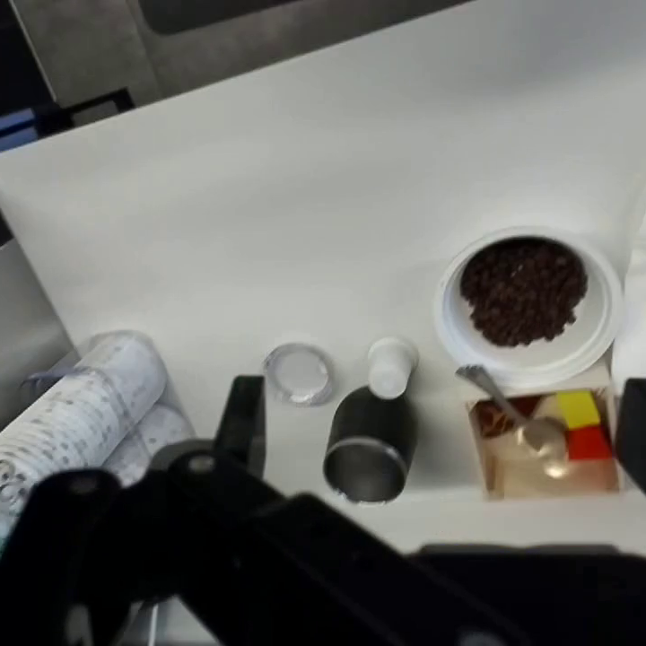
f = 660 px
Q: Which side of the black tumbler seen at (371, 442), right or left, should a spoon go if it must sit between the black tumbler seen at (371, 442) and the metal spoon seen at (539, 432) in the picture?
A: right
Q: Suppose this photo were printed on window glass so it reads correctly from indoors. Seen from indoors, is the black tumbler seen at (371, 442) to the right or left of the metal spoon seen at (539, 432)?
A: left
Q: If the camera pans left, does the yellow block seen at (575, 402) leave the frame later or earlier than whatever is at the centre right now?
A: earlier
